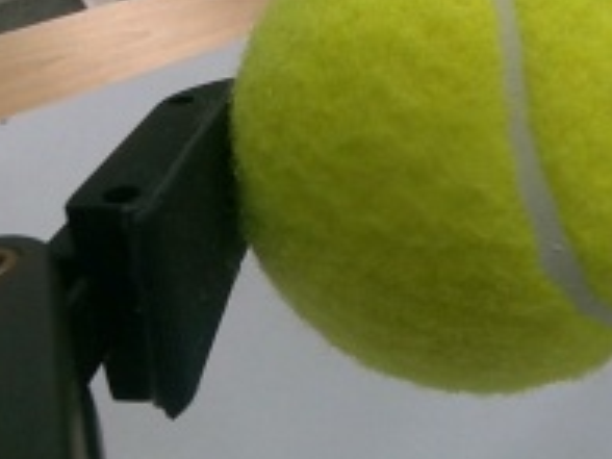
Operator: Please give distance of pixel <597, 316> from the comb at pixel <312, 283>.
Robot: no comb in view
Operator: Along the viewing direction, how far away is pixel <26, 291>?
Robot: about 0.073 m
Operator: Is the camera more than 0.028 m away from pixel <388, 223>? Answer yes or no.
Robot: yes
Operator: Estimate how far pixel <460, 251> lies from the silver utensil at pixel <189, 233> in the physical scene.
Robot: no silver utensil in this image
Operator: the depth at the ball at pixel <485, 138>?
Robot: about 0.056 m
